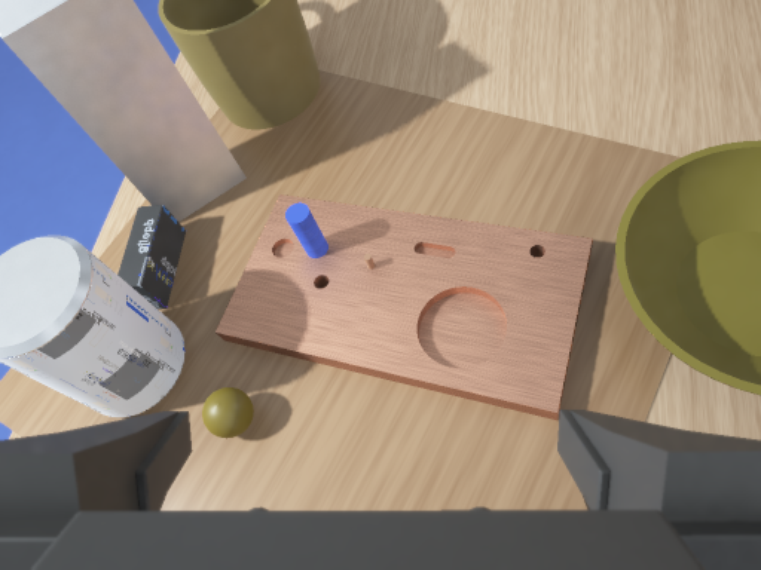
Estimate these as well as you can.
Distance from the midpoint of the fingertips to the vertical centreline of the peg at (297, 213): 8 in
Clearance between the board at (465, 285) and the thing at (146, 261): 2 in
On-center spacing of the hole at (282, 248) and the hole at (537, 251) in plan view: 7 in
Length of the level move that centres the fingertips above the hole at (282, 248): 9 in
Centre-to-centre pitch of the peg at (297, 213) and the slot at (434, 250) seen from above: 3 in
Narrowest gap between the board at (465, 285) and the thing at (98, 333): 1 in
